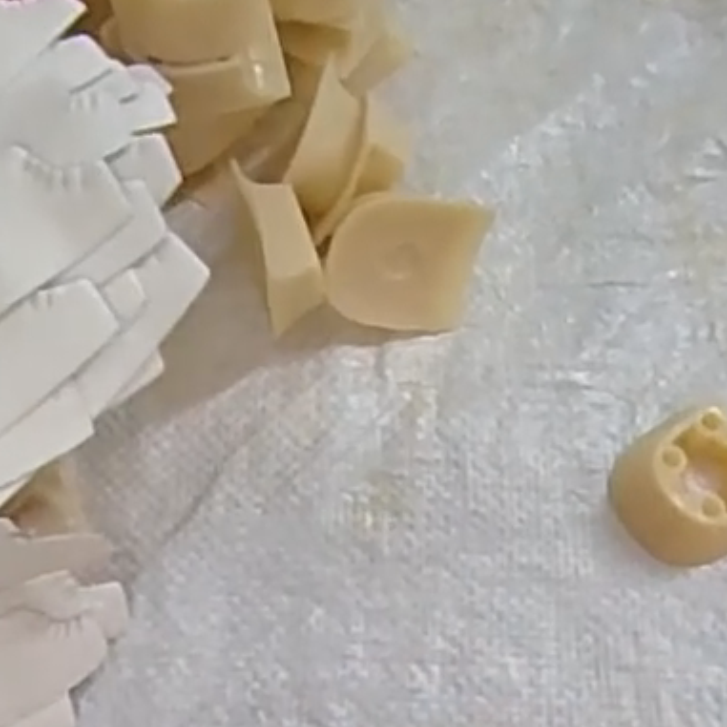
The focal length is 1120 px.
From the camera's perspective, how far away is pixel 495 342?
1.093 feet

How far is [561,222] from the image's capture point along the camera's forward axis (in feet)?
1.16

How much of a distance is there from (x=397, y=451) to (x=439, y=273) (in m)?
0.05

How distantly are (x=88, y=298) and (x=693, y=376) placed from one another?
0.18 meters

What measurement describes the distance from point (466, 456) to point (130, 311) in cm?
11.2

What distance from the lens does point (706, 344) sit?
336mm

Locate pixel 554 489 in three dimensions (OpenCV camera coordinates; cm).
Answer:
(5.3, 3.5, 31.3)

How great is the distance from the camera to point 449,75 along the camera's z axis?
379 mm

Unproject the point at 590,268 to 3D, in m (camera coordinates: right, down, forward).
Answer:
(0.069, -0.029, 0.347)

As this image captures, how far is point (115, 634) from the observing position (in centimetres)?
28.2

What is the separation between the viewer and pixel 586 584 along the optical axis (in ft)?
0.99

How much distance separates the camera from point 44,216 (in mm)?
244

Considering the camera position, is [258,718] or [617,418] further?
[617,418]

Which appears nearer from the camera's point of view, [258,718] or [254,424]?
[258,718]

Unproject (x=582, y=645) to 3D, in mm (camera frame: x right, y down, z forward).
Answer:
(58, 74, 294)

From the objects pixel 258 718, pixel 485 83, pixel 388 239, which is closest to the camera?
pixel 258 718

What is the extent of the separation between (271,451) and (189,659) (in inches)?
2.43

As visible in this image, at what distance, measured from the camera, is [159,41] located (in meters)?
0.28

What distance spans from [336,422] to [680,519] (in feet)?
0.31

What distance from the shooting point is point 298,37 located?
355 millimetres

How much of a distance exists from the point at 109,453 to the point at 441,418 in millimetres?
95

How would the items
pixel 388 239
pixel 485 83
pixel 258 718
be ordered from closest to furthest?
1. pixel 258 718
2. pixel 388 239
3. pixel 485 83
